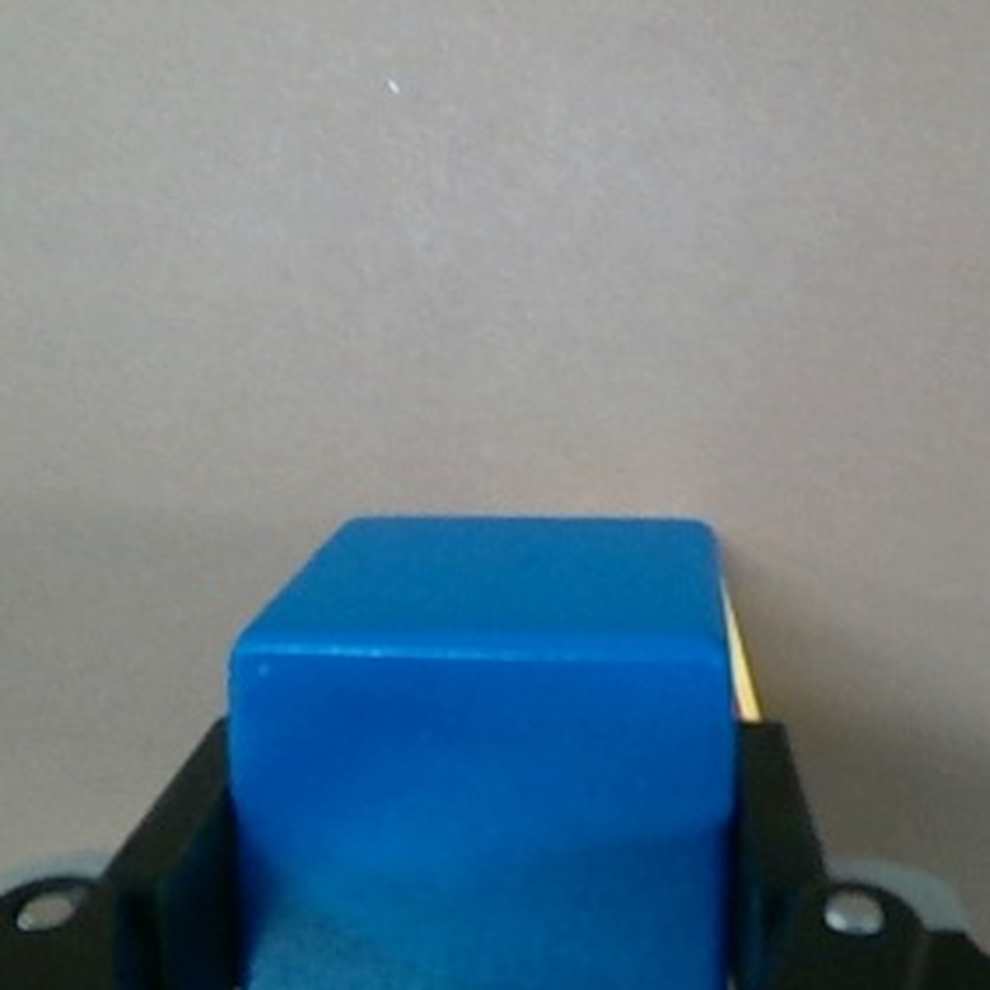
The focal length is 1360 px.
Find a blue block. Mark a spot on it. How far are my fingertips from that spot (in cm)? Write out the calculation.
Where the fingertips would meet: pixel (507, 795), depth ≈ 16.4 cm
Blue block: pixel (484, 708), depth ≈ 12.8 cm
Forward = object depth - fingertip depth = 12.8 - 16.4 = -3.6 cm
Right of the fingertips ≈ 0.0 cm
Down from the fingertips ≈ -2.1 cm
Distance = sqrt(forward^2 + right^2 + down^2) = sqrt((-3.6)^2 + 0.0^2 + (-2.1)^2) = 4.2 cm
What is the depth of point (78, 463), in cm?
30.1
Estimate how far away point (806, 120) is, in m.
0.297
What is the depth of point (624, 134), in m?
0.300
